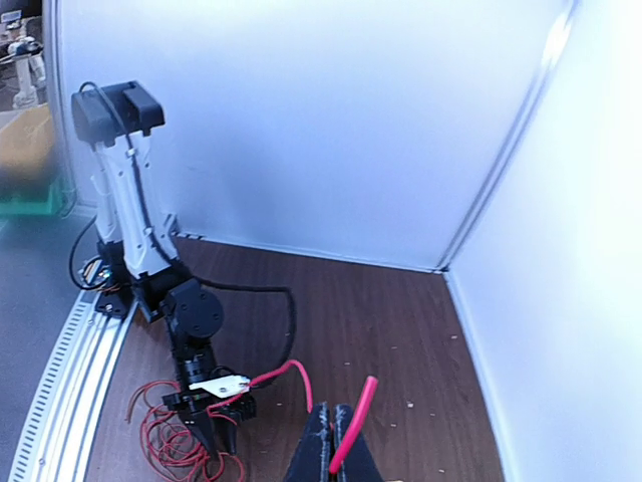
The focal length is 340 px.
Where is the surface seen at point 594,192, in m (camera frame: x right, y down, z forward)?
(0.456, -0.079, 0.451)

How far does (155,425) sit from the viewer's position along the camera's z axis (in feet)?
1.397

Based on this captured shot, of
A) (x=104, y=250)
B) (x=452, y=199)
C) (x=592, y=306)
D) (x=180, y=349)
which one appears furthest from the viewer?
(x=452, y=199)

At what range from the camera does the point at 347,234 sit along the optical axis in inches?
32.98

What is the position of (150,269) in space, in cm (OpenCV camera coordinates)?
(-21.8, 3.8, 38.5)

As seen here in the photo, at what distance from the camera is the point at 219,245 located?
754 millimetres

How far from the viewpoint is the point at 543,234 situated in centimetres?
57.0

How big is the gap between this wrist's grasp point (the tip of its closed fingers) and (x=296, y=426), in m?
0.470

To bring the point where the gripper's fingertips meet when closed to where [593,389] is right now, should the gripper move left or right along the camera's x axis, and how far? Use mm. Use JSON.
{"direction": "right", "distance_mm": 416}

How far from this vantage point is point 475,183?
0.756 meters

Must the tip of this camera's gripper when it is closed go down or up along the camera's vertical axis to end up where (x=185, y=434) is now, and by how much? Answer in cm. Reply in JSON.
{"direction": "down", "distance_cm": 24.2}

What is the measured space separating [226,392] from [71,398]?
1.055ft

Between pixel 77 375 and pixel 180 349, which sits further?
pixel 77 375

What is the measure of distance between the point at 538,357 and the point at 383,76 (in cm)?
60.3

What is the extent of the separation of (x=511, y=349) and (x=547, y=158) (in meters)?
0.395

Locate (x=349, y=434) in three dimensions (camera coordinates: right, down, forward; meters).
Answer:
(0.006, 0.047, 0.073)

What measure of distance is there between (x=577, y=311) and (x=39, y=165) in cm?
110.9

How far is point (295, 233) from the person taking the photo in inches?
32.53

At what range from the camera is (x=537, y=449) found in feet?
1.473

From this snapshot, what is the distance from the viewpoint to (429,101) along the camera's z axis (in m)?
0.624

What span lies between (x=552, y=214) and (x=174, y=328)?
654 millimetres

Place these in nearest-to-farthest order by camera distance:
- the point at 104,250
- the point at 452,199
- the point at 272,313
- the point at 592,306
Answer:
the point at 592,306 < the point at 104,250 < the point at 272,313 < the point at 452,199

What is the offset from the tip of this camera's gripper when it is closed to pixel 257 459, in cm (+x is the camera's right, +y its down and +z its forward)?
(-10.5, 27.7, 34.0)

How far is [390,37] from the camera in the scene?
54.0 cm

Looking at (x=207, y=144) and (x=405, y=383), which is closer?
(x=405, y=383)

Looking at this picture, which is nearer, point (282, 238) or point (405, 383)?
point (405, 383)

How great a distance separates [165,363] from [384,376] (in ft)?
1.305
